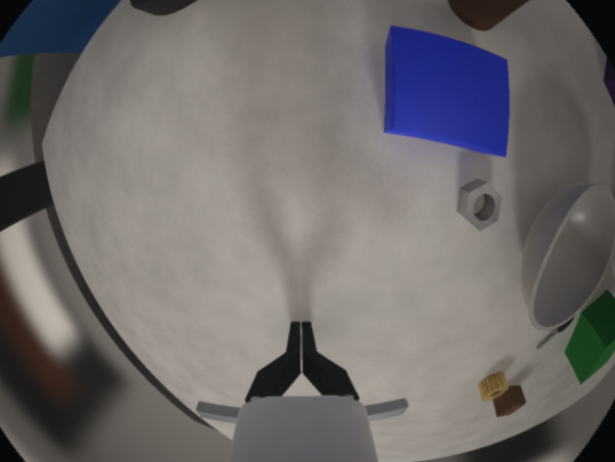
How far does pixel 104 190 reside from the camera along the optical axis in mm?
136

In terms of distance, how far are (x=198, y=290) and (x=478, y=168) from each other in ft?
0.620

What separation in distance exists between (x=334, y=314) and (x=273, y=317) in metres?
0.042

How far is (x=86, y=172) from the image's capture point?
0.136m

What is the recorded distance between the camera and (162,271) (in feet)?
0.493

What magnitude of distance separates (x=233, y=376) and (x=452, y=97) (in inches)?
10.97

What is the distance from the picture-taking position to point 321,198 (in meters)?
0.101

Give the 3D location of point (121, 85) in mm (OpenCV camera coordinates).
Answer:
(-135, -109, 95)

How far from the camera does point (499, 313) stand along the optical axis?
0.331 feet

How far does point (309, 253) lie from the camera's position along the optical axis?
114mm

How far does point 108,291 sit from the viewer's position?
0.209 metres

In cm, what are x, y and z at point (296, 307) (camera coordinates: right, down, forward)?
(-0.6, 4.7, 13.0)

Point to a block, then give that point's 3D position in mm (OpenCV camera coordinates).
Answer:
(445,91), at (47, -47, 54)

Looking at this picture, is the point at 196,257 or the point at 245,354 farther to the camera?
the point at 245,354

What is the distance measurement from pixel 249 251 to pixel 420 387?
184 mm

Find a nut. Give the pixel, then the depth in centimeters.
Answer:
(487, 208), 7.9 centimeters

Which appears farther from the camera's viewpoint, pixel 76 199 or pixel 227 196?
pixel 76 199

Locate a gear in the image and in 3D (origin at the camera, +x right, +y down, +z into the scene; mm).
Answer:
[492, 385], at (168, 136, 113)

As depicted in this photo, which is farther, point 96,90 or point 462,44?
point 96,90

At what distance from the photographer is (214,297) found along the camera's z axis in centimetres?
14.5
